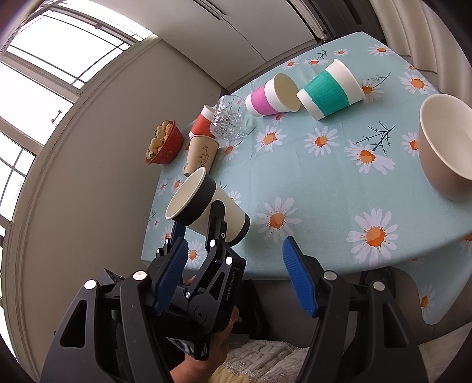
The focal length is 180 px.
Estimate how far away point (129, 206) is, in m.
0.770
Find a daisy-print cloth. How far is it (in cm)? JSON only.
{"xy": [341, 182], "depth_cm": 19.5}
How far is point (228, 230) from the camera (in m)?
0.219
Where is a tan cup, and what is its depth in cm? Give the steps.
Location: (203, 146)
Endpoints: (187, 154), (213, 159)
Size in pixels = √((213 - 187)² + (159 - 154)²) = 26 px
Real size ≈ 5.9 cm
Distance from the camera = focal length × real size / size in pixels = 180 × 5.9 / 26 = 40.8 cm
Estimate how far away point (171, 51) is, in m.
1.138
